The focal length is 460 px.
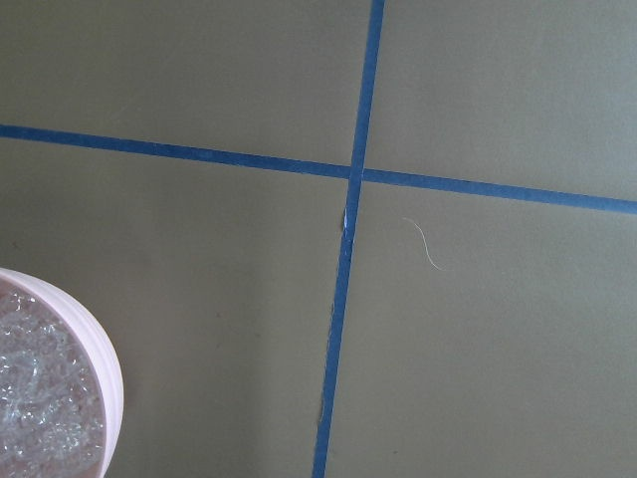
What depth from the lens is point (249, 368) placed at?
37.5 cm

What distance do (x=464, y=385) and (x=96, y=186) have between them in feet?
1.11

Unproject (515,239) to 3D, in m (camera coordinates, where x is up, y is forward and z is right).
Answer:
(-0.002, 0.371, 0.157)

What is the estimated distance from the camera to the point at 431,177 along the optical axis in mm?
368

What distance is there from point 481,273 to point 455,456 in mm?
152

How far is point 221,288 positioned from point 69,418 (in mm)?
139

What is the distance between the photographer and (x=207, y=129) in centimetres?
36.7

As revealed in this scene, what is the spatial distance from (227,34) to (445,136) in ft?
0.63

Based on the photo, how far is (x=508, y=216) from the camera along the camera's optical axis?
1.214 ft

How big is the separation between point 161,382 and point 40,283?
0.427 feet

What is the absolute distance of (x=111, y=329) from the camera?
0.37m

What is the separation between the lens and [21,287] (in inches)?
10.83

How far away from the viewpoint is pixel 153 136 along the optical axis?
36.7 cm

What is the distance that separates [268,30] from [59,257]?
247 millimetres

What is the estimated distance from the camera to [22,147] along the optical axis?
1.204ft

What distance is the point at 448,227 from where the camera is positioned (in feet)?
1.21

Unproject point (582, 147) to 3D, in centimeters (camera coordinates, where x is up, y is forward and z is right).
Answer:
(7.2, 36.8, 21.1)

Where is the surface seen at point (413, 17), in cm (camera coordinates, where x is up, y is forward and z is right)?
(17.4, 36.3, 7.4)
